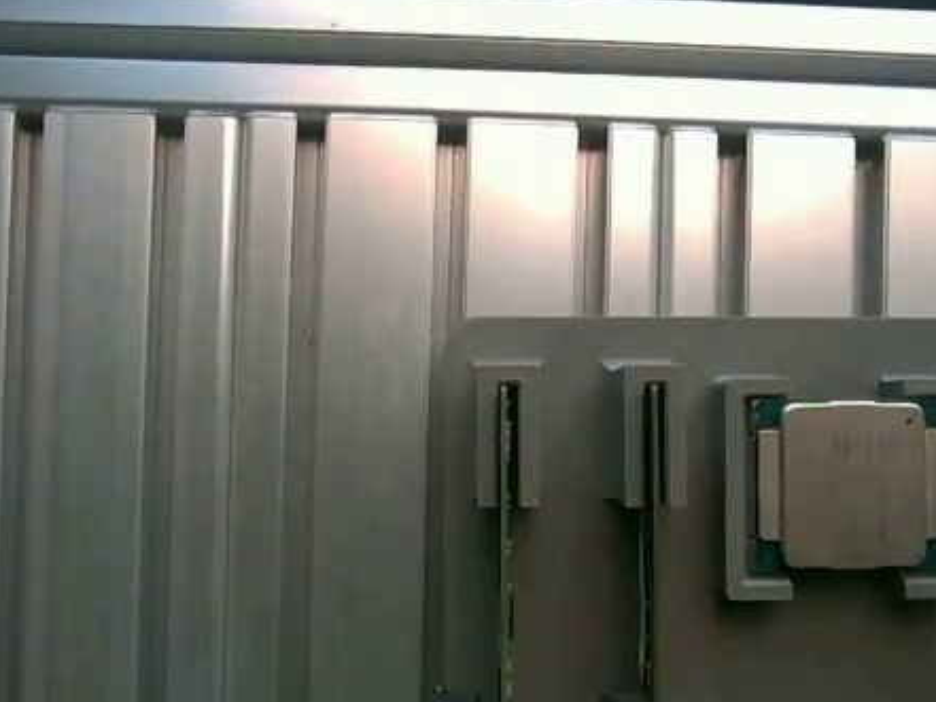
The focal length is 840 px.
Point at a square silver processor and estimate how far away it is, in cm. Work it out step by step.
Pixel: (852, 482)
Opposite edges: (855, 401), (855, 569)
Size in the image = 569 - 401 = 168 px
True size: about 4.3 cm
Depth = focal length * true size / size in the image = 840 * 4.3 / 168 = 21.5 cm
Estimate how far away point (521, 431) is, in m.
0.205
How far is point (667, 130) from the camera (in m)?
0.239
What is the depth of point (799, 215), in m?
0.238
